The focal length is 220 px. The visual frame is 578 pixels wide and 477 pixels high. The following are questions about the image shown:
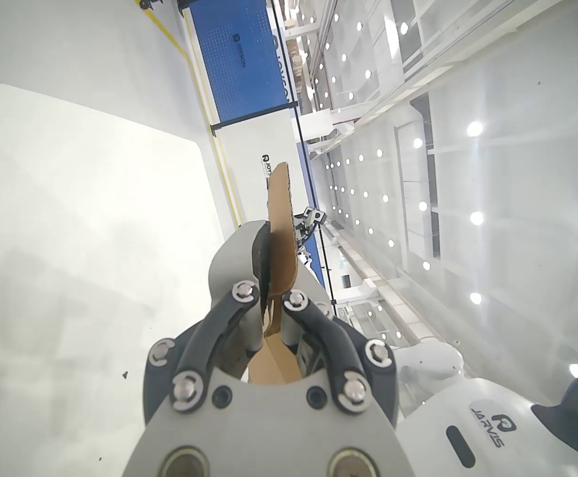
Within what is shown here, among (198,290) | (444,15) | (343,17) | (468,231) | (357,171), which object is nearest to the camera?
(198,290)

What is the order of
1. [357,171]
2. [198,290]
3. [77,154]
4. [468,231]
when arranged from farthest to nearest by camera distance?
[357,171]
[468,231]
[198,290]
[77,154]

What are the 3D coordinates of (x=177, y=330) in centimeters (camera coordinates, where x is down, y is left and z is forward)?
(16.5, 20.0, 38.0)

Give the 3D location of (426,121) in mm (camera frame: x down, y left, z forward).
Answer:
(-2442, -2873, 4719)

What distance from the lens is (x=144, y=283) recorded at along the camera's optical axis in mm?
318

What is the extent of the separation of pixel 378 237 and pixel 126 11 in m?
7.245

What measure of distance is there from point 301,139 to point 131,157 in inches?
117.06

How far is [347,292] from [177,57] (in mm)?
6433

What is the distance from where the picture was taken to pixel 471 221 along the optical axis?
13.807 feet

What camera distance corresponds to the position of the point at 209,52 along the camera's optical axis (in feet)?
8.702

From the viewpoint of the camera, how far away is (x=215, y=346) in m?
0.070

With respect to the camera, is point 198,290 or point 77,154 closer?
point 77,154

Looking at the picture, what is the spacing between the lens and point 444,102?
4213mm

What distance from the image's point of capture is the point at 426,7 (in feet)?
11.509

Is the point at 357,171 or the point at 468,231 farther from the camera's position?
the point at 357,171

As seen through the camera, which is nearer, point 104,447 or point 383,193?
point 104,447

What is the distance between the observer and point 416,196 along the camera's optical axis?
5.412m

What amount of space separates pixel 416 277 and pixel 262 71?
18.953ft

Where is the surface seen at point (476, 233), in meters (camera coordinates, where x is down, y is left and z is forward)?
(-0.099, -3.445, 4.169)

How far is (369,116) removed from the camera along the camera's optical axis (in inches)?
225.11

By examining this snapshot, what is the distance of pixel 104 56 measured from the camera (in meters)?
1.106

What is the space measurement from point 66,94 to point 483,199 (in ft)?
17.537

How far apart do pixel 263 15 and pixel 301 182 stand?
2053 mm
